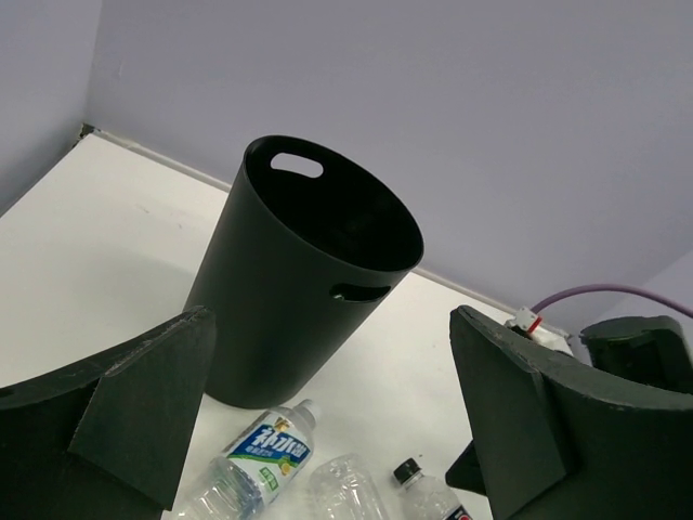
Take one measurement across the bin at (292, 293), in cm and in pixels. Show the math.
Real span ~ 16.7 cm
Edge pixels: (220, 218), (347, 337)
Span in the image = sqrt((347 - 220)**2 + (337 - 218)**2) = 174 px
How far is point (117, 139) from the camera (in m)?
0.701
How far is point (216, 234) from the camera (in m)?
0.401
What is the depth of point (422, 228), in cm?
86.0
